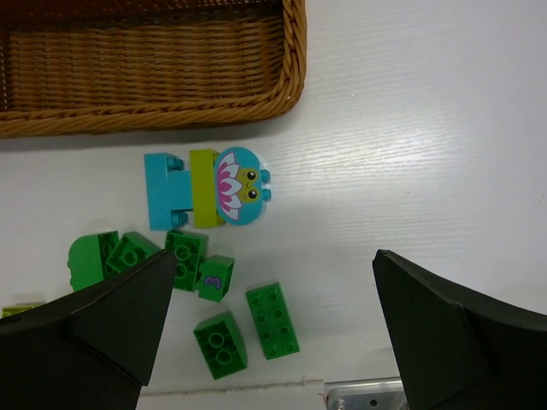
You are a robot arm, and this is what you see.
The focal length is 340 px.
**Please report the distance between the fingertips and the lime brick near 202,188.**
14.1 centimetres

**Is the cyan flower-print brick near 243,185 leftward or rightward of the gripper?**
left

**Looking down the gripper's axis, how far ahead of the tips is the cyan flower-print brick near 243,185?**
10.9 centimetres

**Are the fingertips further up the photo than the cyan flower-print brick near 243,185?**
no

